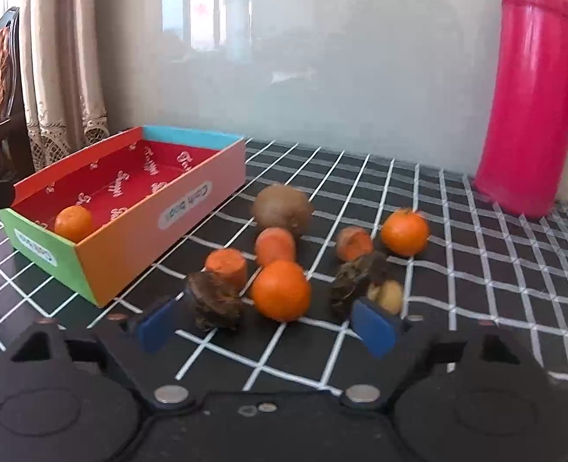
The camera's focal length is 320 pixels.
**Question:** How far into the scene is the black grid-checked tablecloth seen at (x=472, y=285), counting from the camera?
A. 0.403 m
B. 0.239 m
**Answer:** B

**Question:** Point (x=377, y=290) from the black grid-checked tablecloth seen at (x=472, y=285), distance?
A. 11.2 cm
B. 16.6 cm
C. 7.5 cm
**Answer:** A

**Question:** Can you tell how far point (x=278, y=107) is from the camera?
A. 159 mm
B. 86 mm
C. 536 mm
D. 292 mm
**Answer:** C

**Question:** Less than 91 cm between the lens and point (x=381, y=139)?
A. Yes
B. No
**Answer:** A

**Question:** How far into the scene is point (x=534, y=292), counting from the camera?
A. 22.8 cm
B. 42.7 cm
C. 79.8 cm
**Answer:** A

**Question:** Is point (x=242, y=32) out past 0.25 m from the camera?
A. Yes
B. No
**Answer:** A

